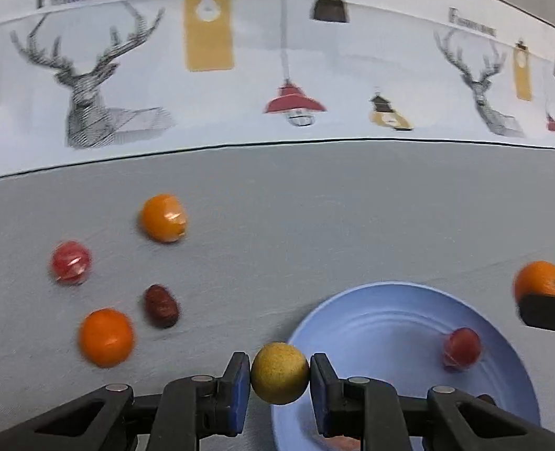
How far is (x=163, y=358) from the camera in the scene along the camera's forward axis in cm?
23.7

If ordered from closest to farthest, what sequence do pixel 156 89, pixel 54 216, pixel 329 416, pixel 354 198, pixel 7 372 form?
pixel 329 416, pixel 7 372, pixel 54 216, pixel 354 198, pixel 156 89

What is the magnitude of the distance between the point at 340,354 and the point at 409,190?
226 millimetres

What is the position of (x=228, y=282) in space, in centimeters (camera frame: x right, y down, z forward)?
(-3.7, 4.3, 29.0)

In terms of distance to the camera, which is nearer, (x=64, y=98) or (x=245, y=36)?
(x=64, y=98)

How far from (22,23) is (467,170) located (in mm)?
595

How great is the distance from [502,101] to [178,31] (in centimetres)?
57.1

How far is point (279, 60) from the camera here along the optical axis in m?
0.480

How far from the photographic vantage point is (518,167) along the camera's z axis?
1.695 ft

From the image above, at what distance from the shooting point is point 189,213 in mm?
336

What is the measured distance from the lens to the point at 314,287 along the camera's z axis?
0.983ft

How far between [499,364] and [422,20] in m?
0.523

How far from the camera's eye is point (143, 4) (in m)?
0.410

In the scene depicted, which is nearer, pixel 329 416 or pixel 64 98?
pixel 329 416

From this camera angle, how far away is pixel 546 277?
0.183 meters

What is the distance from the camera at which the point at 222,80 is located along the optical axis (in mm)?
456

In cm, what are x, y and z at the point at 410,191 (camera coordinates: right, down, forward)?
(14.4, -3.9, 40.9)
